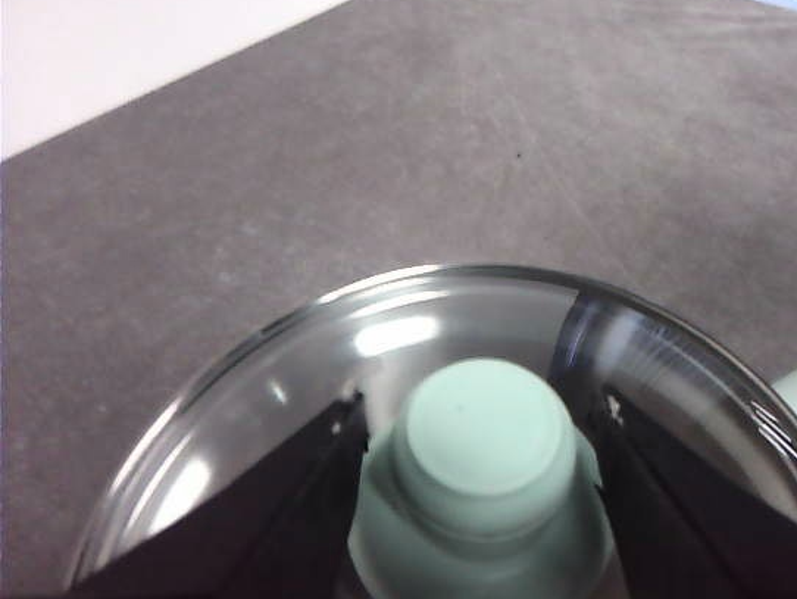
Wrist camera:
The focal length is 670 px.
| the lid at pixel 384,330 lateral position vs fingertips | left: 3 cm |
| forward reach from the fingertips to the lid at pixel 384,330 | 7 cm |
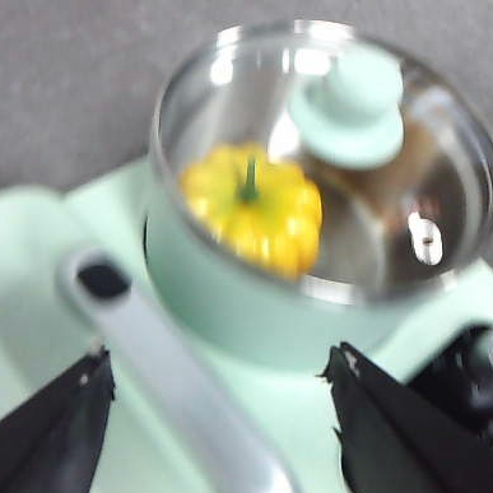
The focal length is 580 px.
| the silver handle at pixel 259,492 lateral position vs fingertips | right: 1 cm |
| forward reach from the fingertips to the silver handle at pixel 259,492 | 5 cm |
